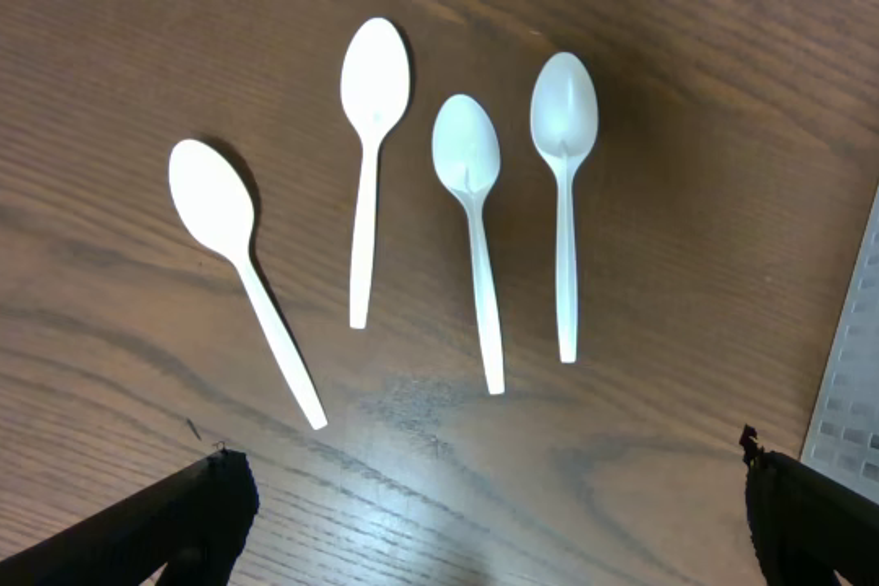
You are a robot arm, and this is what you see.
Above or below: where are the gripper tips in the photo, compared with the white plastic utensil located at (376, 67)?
below

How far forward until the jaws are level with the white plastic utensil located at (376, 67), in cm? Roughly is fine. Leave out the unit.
24

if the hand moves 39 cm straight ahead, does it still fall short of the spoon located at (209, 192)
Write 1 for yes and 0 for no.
0

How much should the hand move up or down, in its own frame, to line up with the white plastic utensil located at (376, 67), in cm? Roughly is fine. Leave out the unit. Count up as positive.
6

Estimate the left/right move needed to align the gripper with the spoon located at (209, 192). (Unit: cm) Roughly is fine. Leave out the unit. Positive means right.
-15

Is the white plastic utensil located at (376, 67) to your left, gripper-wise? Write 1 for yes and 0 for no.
1

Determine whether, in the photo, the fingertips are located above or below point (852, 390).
below

